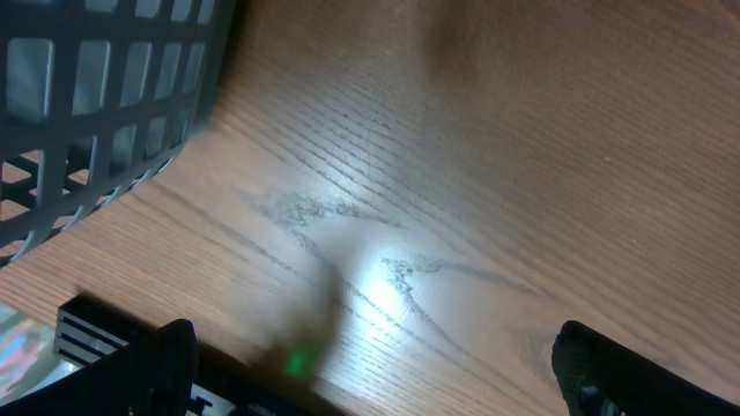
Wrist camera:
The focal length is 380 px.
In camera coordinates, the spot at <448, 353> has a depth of 0.29 meters.
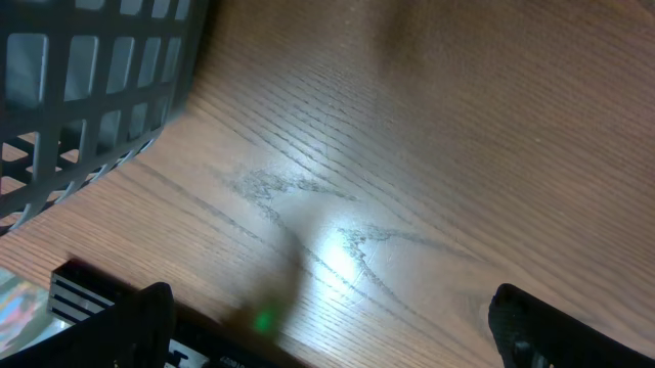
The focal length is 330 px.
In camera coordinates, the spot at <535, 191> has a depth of 0.24 meters.
